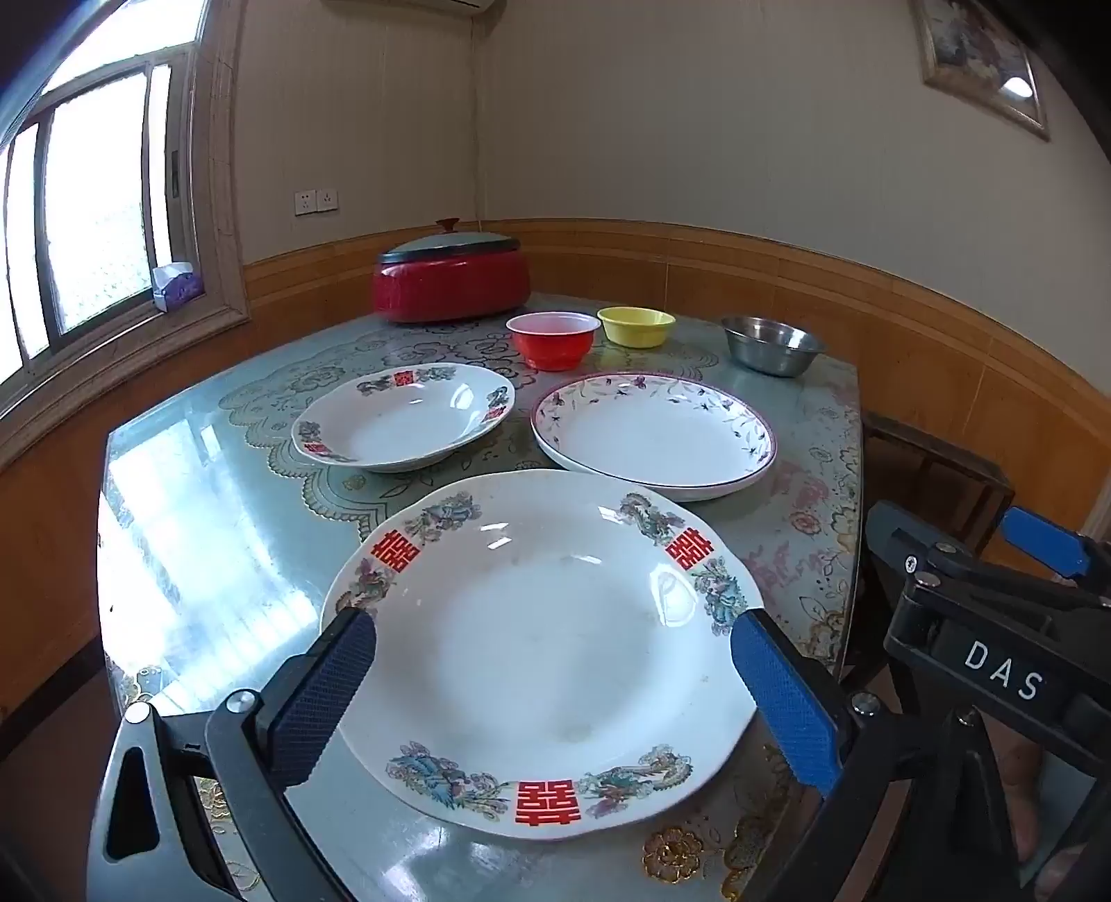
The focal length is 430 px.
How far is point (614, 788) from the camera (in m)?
0.115
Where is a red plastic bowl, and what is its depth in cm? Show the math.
Pixel: (553, 343)
Opposite edges: (513, 341), (592, 341)
Span in pixels = 592 − 513 = 79 px
Physical span ≈ 9.3 cm
Distance = focal length × physical span / span in pixels = 430 × 9.3 / 79 = 50.6 cm
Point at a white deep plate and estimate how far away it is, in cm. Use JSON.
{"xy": [553, 684], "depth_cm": 17.5}
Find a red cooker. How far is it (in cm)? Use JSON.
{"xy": [453, 273], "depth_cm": 67.5}
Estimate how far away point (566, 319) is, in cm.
53.7
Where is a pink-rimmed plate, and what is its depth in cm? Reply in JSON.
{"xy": [677, 436], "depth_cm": 36.1}
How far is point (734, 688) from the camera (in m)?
0.142
